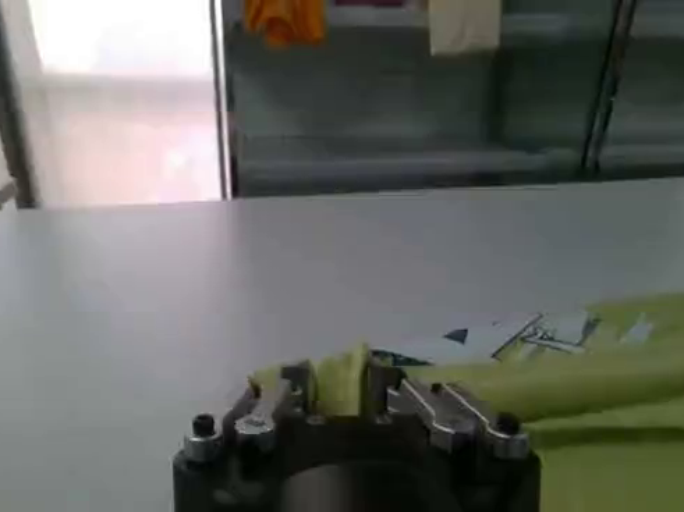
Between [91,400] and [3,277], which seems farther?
[3,277]

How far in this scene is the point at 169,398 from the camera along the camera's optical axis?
240 millimetres

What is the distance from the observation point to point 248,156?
1.23 m

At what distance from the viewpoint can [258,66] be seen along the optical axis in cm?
139.0

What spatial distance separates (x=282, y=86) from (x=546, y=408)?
4.487ft

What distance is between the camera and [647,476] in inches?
8.11

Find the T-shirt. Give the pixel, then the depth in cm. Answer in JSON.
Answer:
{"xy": [592, 376], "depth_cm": 25.1}

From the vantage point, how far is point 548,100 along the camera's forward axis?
4.581 feet

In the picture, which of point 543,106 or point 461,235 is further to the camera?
point 543,106

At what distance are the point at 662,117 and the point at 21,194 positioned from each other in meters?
2.43

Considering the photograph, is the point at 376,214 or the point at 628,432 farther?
the point at 376,214

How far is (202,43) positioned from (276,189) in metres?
0.55

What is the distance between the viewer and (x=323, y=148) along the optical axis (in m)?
1.34

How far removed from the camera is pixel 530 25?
1236 mm

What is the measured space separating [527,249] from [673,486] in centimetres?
29.1

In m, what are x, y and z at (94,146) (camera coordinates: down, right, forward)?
(-0.383, -0.868, 1.555)

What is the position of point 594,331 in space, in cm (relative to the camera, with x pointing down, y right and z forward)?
(5.0, 16.5, 30.9)

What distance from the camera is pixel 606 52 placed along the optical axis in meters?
1.19
